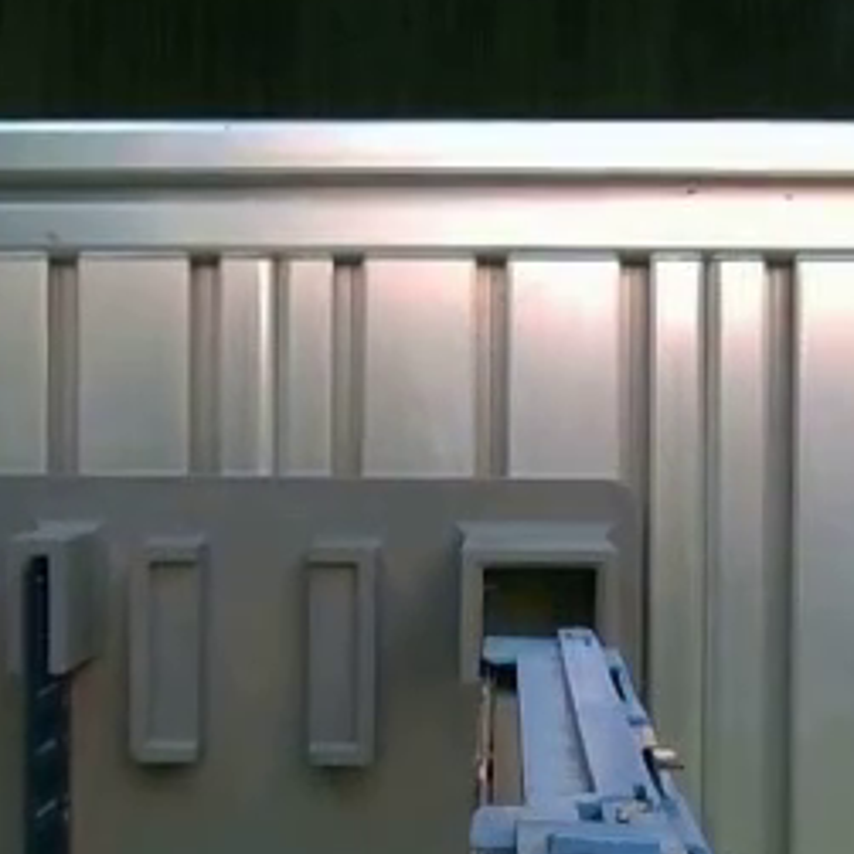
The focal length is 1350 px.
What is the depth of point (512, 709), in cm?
22.2
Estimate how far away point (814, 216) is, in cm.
37.1
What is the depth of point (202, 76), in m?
1.191
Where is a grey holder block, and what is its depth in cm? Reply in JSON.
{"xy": [341, 563], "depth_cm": 35.7}
